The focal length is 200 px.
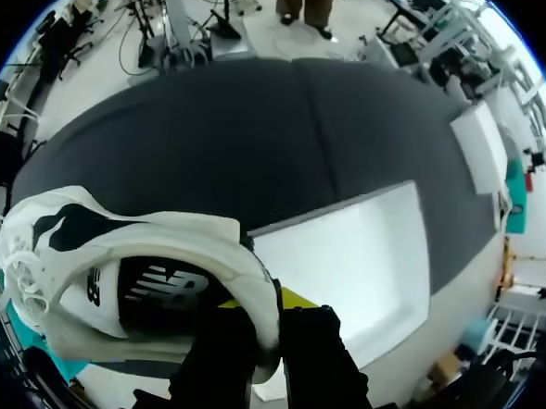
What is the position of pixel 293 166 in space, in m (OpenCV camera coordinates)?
(0.038, -0.071, 0.356)

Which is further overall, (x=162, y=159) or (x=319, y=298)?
(x=162, y=159)

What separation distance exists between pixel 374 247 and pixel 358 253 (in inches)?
1.17

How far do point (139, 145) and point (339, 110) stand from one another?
0.433 m

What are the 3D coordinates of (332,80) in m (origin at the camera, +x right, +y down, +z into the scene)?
(0.145, -0.307, 0.394)

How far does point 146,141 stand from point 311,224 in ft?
1.151

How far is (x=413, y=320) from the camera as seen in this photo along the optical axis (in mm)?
255

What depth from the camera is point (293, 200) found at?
349mm

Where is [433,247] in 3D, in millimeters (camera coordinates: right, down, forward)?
(432, 109, 386)

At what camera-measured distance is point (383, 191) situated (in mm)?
274

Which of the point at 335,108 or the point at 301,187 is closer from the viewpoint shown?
the point at 301,187

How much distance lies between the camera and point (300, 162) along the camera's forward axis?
0.358 m

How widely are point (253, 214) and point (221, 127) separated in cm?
17.8

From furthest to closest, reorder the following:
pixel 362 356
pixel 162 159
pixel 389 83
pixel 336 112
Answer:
1. pixel 389 83
2. pixel 336 112
3. pixel 162 159
4. pixel 362 356

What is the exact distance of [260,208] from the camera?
340 mm

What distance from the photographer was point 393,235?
269mm

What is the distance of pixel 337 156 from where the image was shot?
0.370 m

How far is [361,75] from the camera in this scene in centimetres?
41.3

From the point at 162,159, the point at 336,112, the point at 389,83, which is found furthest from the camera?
the point at 389,83

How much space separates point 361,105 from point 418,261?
366 millimetres

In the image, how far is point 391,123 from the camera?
0.406 meters

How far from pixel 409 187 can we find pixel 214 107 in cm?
39.2

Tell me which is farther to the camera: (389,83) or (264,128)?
(389,83)
